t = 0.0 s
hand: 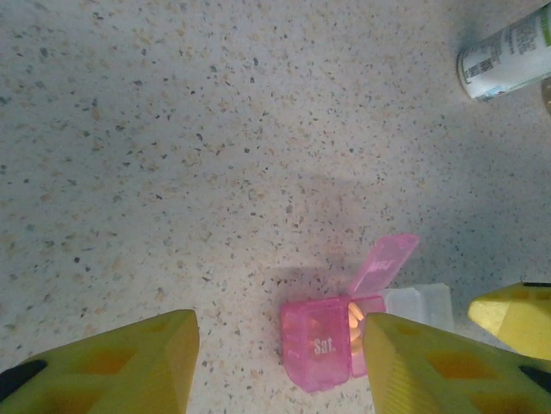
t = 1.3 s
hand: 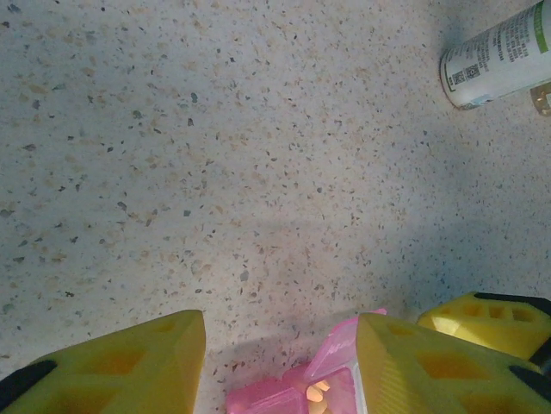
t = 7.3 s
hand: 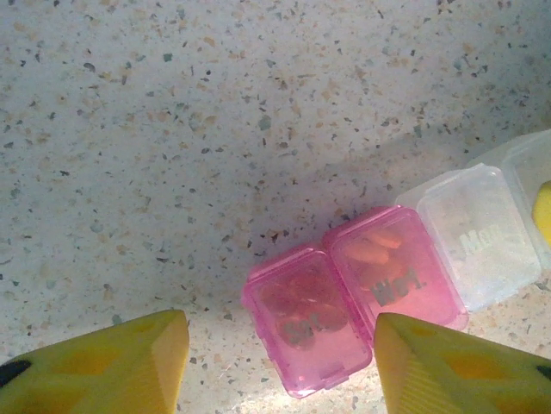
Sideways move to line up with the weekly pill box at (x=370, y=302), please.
1.0 inches to the right
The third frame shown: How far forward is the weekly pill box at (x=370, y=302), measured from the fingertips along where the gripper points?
0.3 inches
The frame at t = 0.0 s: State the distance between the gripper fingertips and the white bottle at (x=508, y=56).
11.2 inches
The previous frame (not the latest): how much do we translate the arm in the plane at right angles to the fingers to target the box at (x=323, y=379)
0.8 inches to the right / 2.4 inches down
